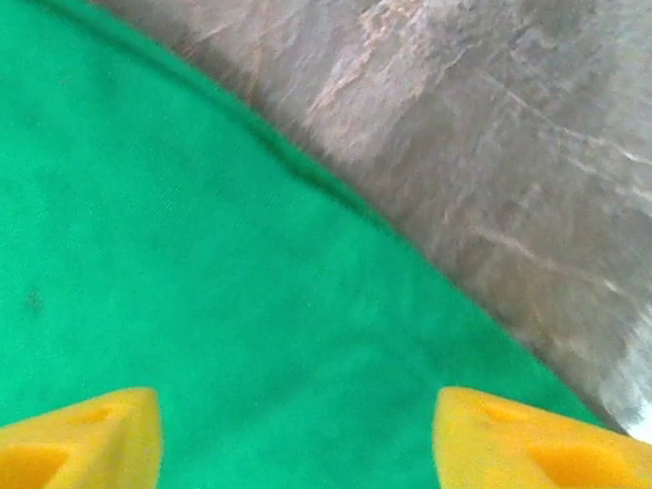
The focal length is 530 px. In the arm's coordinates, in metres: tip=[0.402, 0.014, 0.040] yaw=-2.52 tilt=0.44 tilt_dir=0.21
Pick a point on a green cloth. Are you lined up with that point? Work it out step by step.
Green cloth: pixel (83, 225)
Going straight down, the gripper lands at: (336, 355)
Gap right in the picture ≈ -0.064 m
Gap up in the picture ≈ 0.022 m
Picture right, in the arm's axes = (cos(yaw), sin(yaw)) = (cos(-2.52), sin(-2.52)) = (-0.813, -0.582)
Picture up, in the arm's axes = (-sin(yaw), cos(yaw)) = (0.582, -0.813)
Move = gap right × picture right + gap up × picture up = -0.064 × (-0.813, -0.582) + 0.022 × (0.582, -0.813) = (0.065, 0.019) m
Target = tip + move = (0.402, 0.014) + (0.065, 0.019) = (0.467, 0.033) m
Distance to move = √(0.065² + 0.019²) = 0.068 m
Lined up (within 0.02 m)? 0.068 ≥ 0.02, so no
